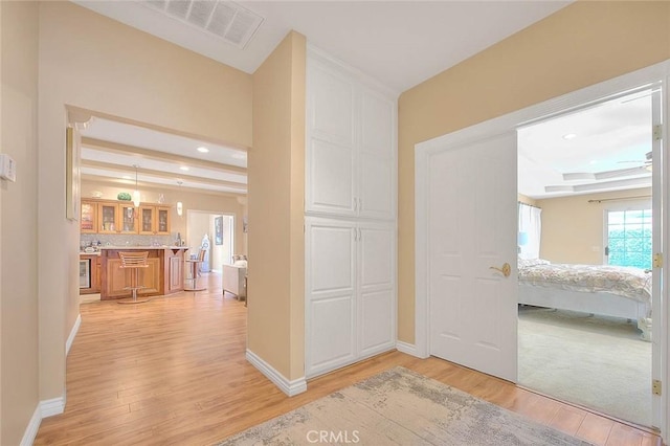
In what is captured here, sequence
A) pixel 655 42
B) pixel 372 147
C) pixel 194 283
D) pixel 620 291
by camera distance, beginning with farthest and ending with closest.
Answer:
pixel 194 283, pixel 620 291, pixel 372 147, pixel 655 42

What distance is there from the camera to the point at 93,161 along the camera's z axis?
593cm

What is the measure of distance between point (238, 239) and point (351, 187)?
26.4 ft

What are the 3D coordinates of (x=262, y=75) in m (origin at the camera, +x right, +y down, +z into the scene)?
(-0.72, -1.45, 2.84)

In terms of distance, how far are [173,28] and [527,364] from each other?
4.50m

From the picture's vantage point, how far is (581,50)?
6.75ft

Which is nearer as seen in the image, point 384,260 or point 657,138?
point 657,138

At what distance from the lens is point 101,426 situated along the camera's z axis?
1882 millimetres

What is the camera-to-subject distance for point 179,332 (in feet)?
12.8

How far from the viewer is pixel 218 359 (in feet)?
9.78

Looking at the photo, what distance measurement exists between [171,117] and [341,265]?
2.02 metres

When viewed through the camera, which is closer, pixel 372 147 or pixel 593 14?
pixel 593 14

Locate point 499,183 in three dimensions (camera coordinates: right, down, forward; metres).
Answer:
(1.49, -0.35, 2.59)

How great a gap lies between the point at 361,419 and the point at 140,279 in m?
6.30

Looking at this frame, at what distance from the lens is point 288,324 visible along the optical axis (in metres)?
2.33

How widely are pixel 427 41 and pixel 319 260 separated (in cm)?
217

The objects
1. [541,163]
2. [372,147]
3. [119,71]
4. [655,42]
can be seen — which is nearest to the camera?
[655,42]

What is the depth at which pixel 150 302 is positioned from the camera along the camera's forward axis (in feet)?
19.4

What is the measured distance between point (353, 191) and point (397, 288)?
4.14 feet

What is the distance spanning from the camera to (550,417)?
6.57 ft

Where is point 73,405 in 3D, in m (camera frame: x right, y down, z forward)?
(-1.92, 1.34, 2.11)

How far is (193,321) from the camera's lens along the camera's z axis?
4.43 meters

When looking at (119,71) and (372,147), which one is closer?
(119,71)
